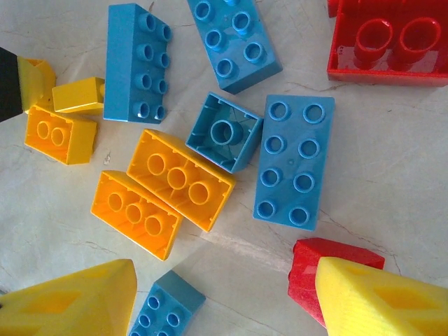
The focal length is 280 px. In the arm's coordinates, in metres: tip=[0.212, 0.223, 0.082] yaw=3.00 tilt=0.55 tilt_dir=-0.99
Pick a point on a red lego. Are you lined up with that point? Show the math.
Red lego: at (309, 250)
Spot straight below the gripper: (271, 222)
Error right in the picture ≈ 0.022 m
Error up in the picture ≈ -0.008 m
Picture right, in the arm's axes = (cos(yaw), sin(yaw)) = (cos(3.00), sin(3.00)) = (-0.990, 0.141)
Picture up, in the arm's axes = (-sin(yaw), cos(yaw)) = (-0.141, -0.990)
Move = error right × picture right + error up × picture up = 0.022 × (-0.990, 0.141) + (-0.008) × (-0.141, -0.990) = (-0.021, 0.011) m
New position = tip + move = (0.212, 0.223) + (-0.021, 0.011) = (0.191, 0.234) m
Length of the move = √((-0.021)² + 0.011²) = 0.024 m
Lined up (within 0.02 m)? 0.024 ≥ 0.02, so no
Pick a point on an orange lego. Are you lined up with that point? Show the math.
Orange lego: at (197, 188)
Spot straight below the gripper: (271, 222)
Error right in the picture ≈ -0.038 m
Error up in the picture ≈ 0.021 m
Picture right, in the arm's axes = (cos(yaw), sin(yaw)) = (cos(3.00), sin(3.00)) = (-0.990, 0.141)
Picture up, in the arm's axes = (-sin(yaw), cos(yaw)) = (-0.141, -0.990)
Move = error right × picture right + error up × picture up = -0.038 × (-0.990, 0.141) + 0.021 × (-0.141, -0.990) = (0.035, -0.026) m
New position = tip + move = (0.212, 0.223) + (0.035, -0.026) = (0.247, 0.197) m
Length of the move = √(0.035² + (-0.026)²) = 0.044 m
Lined up (within 0.02 m)? 0.044 ≥ 0.02, so no
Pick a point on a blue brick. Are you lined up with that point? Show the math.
Blue brick: at (243, 59)
Spot straight below the gripper: (271, 222)
Error right in the picture ≈ -0.009 m
Error up in the picture ≈ 0.088 m
Picture right, in the arm's axes = (cos(yaw), sin(yaw)) = (cos(3.00), sin(3.00)) = (-0.990, 0.141)
Picture up, in the arm's axes = (-sin(yaw), cos(yaw)) = (-0.141, -0.990)
Move = error right × picture right + error up × picture up = -0.009 × (-0.990, 0.141) + 0.088 × (-0.141, -0.990) = (-0.003, -0.088) m
New position = tip + move = (0.212, 0.223) + (-0.003, -0.088) = (0.209, 0.135) m
Length of the move = √((-0.003)² + (-0.088)²) = 0.088 m
Lined up (within 0.02 m)? 0.088 ≥ 0.02, so no
